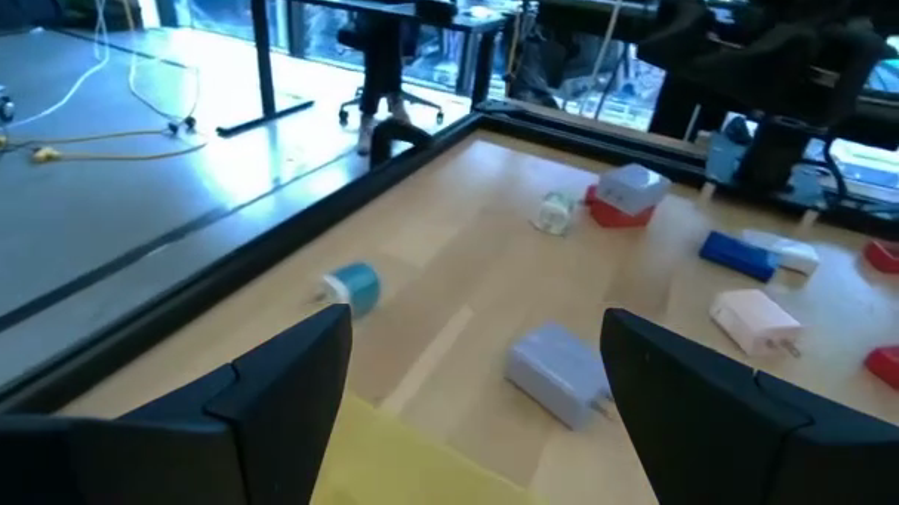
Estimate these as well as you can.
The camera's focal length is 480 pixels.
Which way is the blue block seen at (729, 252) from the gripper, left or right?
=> right
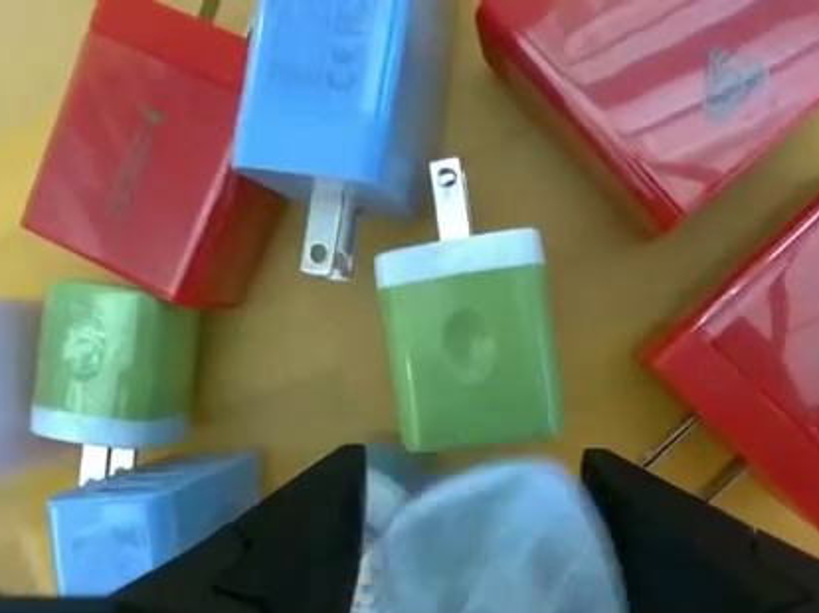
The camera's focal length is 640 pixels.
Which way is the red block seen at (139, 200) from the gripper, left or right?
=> left
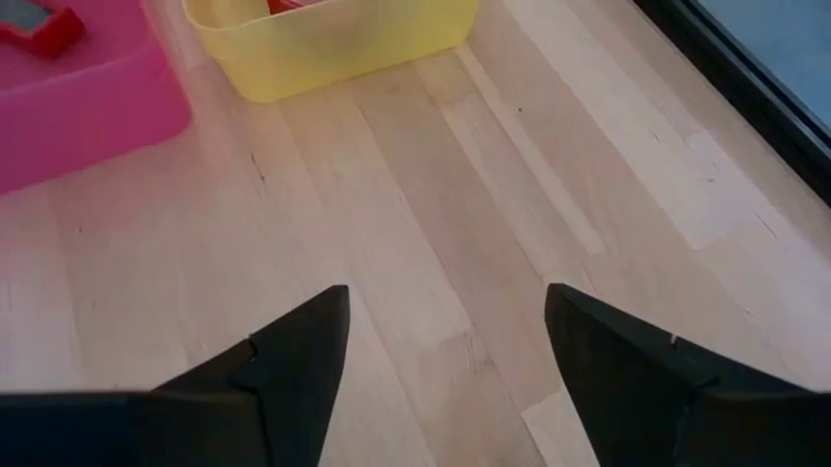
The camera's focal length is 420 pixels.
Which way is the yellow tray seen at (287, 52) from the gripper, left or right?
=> left
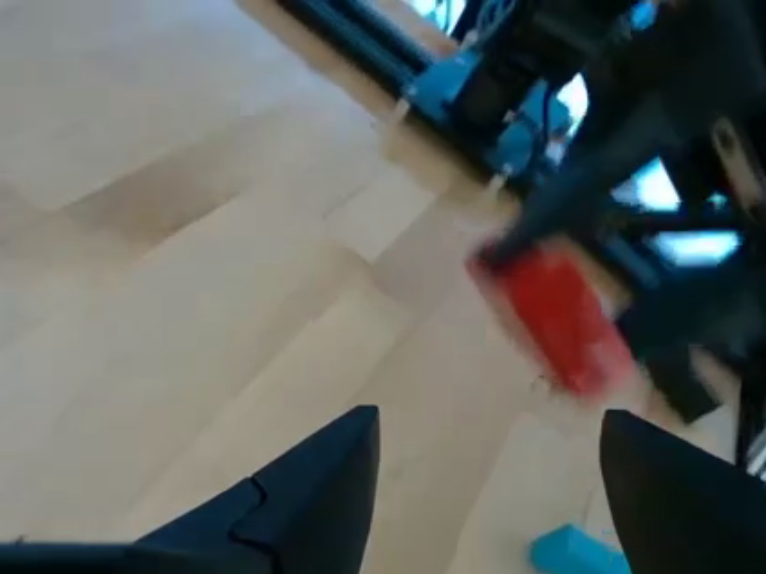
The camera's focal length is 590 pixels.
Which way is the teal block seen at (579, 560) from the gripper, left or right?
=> right
